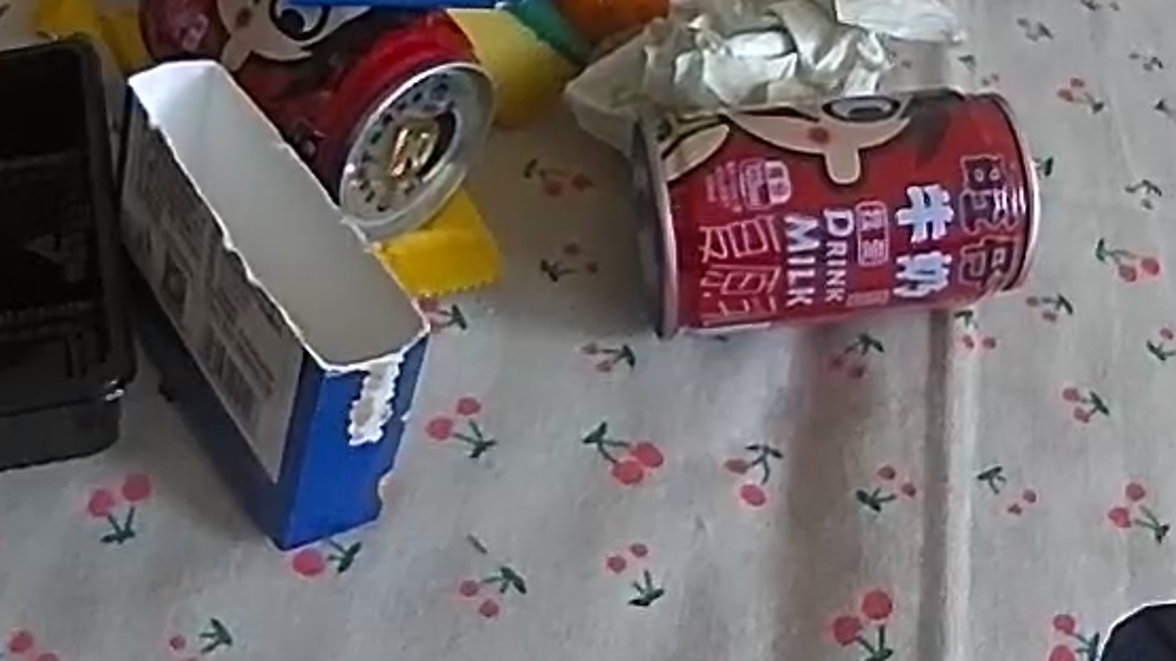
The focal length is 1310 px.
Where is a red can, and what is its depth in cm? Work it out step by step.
Position in the image: (802, 215)
Opposite edges: (828, 102), (849, 313)
Apparent size = √((849 − 828)² + (313 − 102)²) = 212 px
Physical size ≈ 4.7 cm
Distance from the camera = focal length × physical size ÷ apparent size = 1310 × 4.7 ÷ 212 = 29.0 cm
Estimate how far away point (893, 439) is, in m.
0.285
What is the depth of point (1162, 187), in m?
0.353
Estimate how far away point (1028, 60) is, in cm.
38.7
